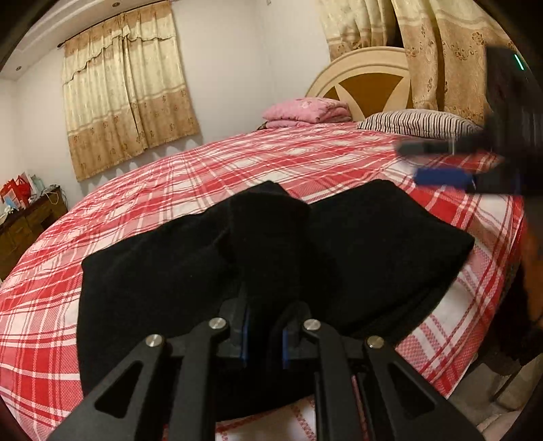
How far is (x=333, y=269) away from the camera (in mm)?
148

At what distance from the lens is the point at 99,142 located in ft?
4.97

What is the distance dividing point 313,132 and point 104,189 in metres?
1.08

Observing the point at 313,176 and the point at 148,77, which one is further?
the point at 148,77

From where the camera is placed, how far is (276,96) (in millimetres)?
2128

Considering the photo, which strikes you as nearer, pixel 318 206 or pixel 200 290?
pixel 200 290

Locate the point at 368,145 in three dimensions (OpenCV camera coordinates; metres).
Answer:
(0.297, -0.247, 0.508)

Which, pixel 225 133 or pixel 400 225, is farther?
pixel 225 133

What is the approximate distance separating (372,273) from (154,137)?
2296 millimetres

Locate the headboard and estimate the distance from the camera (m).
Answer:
(366, 78), 0.956 m

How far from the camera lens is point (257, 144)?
0.79m

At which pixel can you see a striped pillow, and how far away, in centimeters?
(416,123), 58.7 centimeters

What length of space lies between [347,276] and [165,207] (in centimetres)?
32.4

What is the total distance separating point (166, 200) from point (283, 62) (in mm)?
2228

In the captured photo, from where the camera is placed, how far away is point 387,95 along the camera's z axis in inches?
35.02

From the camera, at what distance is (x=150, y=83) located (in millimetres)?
1511

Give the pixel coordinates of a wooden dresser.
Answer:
(23, 231)

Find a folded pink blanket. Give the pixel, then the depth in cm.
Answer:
(304, 111), 115.1 cm

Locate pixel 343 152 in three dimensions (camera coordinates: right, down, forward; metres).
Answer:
(0.194, -0.194, 0.462)

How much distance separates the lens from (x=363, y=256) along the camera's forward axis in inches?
6.06

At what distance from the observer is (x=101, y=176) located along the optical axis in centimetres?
171.6

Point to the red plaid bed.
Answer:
(238, 163)
